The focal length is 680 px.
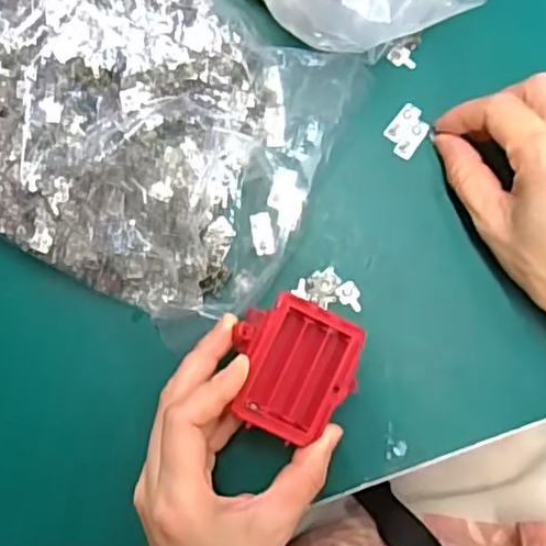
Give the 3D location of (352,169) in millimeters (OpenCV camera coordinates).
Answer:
(44, -59, 391)

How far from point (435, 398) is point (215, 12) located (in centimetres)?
24.7

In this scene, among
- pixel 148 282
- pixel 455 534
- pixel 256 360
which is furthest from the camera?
pixel 455 534

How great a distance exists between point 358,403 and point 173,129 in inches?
7.23

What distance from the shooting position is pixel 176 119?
0.373 metres

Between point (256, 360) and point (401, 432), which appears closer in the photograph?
point (256, 360)

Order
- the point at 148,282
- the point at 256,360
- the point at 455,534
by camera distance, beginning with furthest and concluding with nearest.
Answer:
1. the point at 455,534
2. the point at 148,282
3. the point at 256,360

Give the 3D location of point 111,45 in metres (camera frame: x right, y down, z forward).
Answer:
(-0.087, -0.123, 0.352)

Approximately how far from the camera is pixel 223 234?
0.385m

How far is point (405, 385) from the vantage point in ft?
1.285

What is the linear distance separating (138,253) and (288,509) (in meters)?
0.151

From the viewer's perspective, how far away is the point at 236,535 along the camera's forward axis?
0.324 m

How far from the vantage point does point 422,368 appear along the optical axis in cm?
39.2

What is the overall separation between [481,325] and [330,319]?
0.315 feet

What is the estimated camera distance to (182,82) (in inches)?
14.55

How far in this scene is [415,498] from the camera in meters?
0.468

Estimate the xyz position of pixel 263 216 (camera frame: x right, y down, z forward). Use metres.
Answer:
(-0.006, -0.033, 0.392)

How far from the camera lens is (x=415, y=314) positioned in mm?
393

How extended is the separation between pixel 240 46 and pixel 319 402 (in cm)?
19.8

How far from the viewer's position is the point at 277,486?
1.110ft

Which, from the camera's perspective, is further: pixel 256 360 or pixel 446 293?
pixel 446 293

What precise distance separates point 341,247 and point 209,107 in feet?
0.358

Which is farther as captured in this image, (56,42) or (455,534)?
(455,534)
